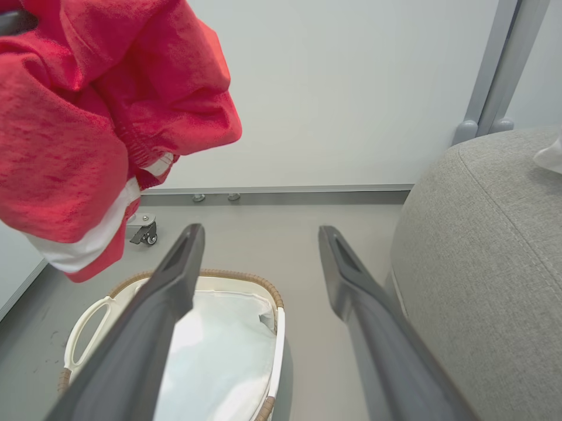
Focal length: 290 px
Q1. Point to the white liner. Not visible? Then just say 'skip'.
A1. column 221, row 350

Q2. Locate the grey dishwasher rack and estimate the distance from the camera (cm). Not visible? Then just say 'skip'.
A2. skip

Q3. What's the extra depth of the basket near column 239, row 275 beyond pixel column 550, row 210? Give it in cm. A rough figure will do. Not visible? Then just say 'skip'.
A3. 20 cm

